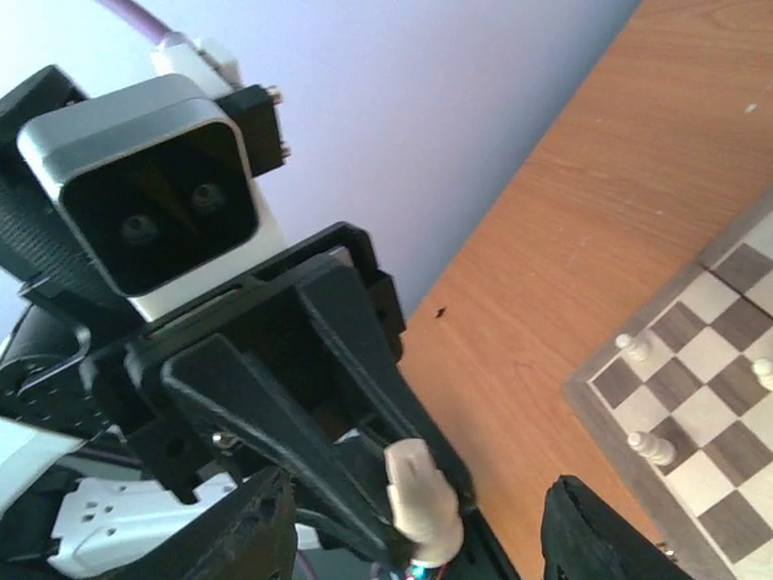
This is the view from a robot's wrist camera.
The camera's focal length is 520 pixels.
Prompt: How far is the dark square at <732, 522> in front of your fingers, counting only the gripper's forward direction (inches)? A rough figure will do.
Response: approximately 6 inches

Prompt: How far is the board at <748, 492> in front of your fingers, counting only the gripper's forward direction (inches)? A rough figure will do.
Response: approximately 6 inches

Prompt: How far is the pawn at <636, 349> in front of your fingers, counting only the gripper's forward direction (inches)? A rough figure will do.
Response: approximately 10 inches

Prompt: Is the gripper currently to the right of the dark square at <732, 522>, so that it must move left?
Response: no

